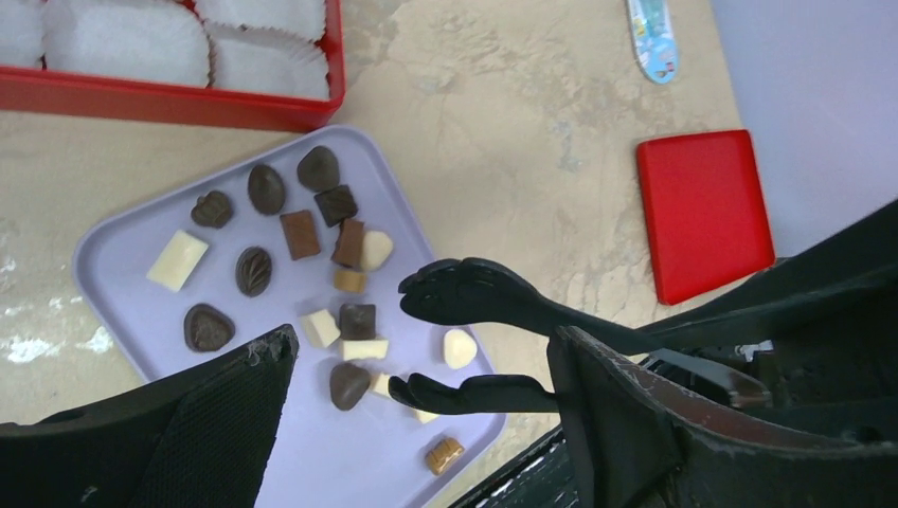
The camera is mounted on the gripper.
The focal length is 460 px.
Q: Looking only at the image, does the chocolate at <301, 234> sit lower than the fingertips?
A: No.
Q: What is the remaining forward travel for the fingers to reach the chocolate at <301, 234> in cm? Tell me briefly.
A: 15.5 cm.
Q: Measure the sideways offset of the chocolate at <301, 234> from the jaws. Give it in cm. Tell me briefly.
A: Should be 10.5 cm to the left.
